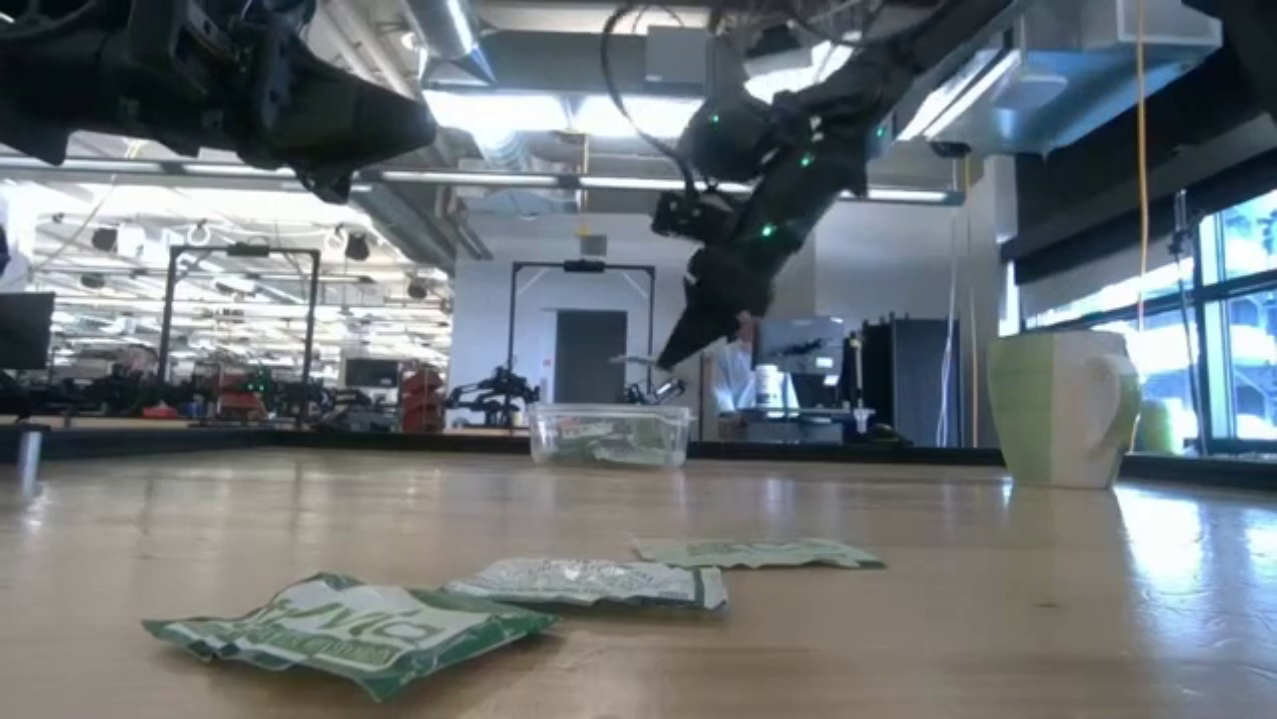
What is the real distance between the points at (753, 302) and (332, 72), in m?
0.279
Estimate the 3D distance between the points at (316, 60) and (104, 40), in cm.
10.6
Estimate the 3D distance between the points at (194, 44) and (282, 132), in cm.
4.8
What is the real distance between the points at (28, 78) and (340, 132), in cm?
15.5
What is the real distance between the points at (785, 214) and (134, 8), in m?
0.393
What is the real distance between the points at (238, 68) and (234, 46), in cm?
1.1
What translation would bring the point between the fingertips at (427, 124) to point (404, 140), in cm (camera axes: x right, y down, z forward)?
-1.6, 0.6, 0.8
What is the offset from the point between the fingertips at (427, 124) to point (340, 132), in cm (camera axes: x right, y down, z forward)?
-3.7, 1.3, -2.4
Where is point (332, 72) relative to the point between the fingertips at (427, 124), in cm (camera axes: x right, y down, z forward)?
-4.0, -1.7, -2.7
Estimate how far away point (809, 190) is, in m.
0.494
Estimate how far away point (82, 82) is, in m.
0.326
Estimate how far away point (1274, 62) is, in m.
0.407
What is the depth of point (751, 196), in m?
0.513
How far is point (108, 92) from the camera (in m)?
0.328
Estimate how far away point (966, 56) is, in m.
0.491
